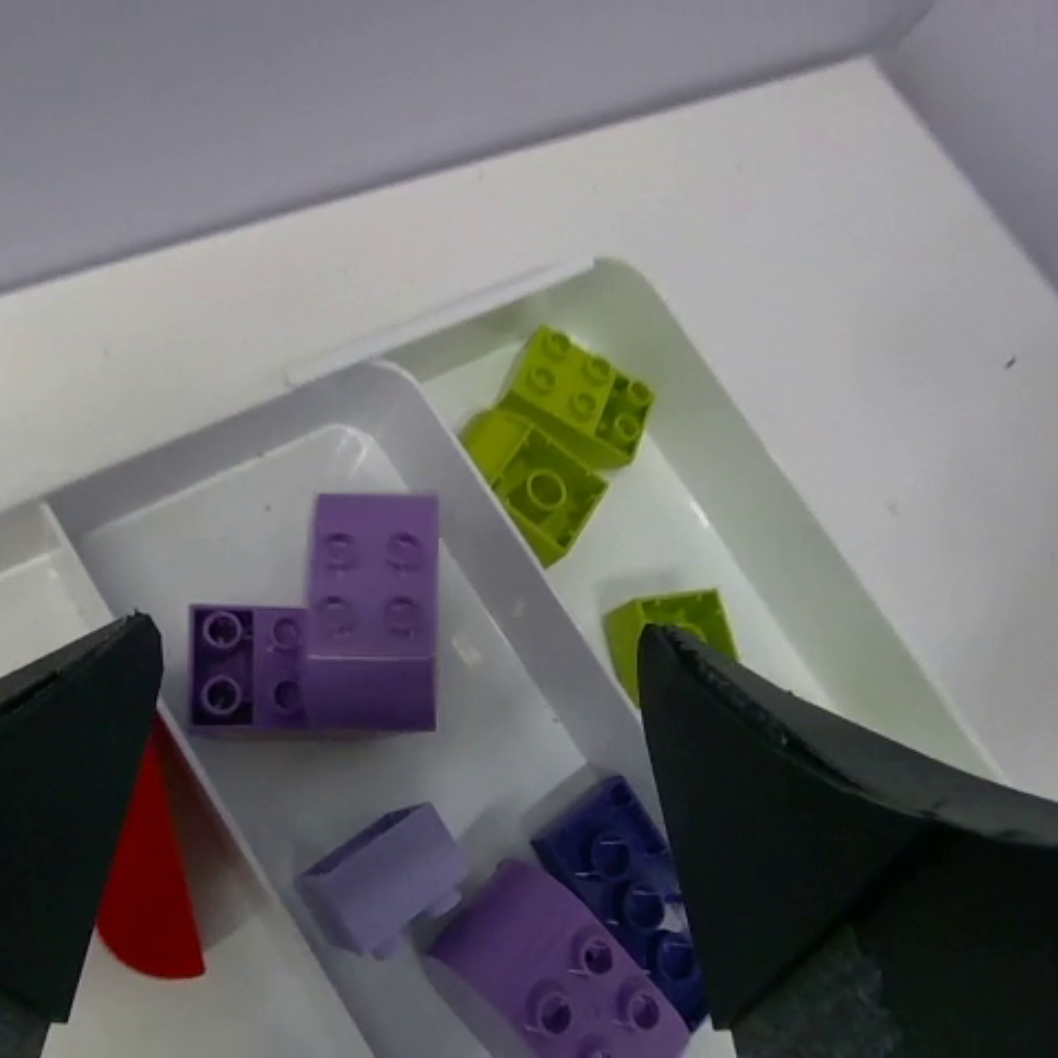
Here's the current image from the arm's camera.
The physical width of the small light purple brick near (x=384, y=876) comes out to 2.2 centimetres.
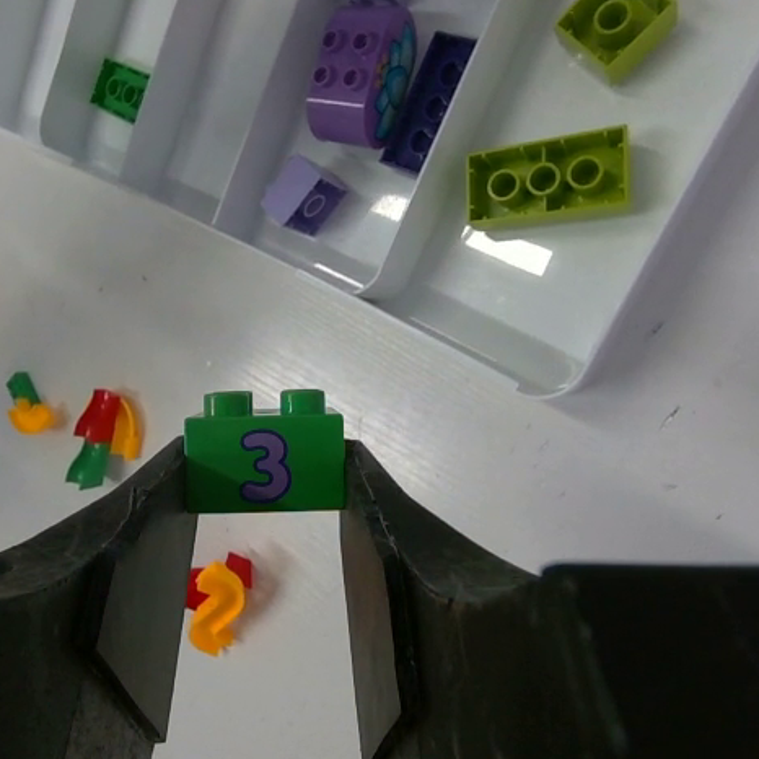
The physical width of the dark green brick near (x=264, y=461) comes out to 2.1 centimetres.
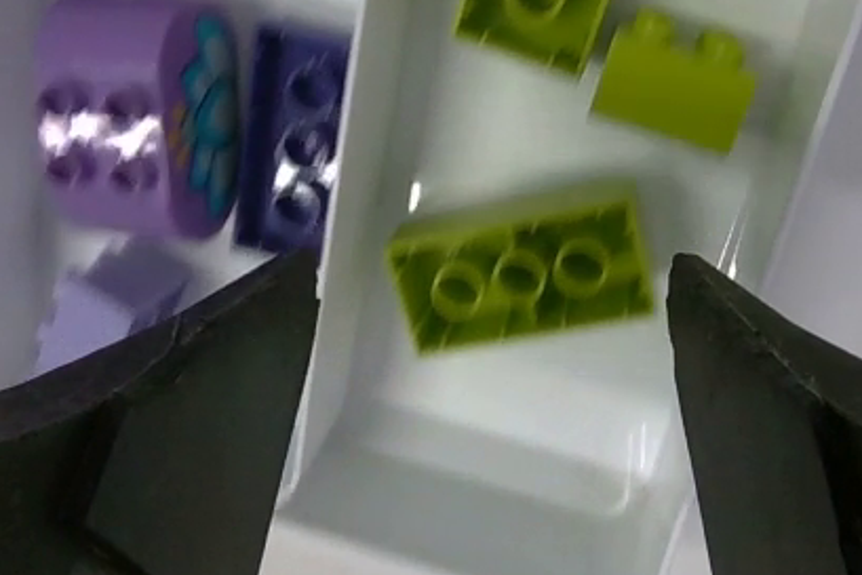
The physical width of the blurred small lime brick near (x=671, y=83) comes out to 2.0 centimetres.
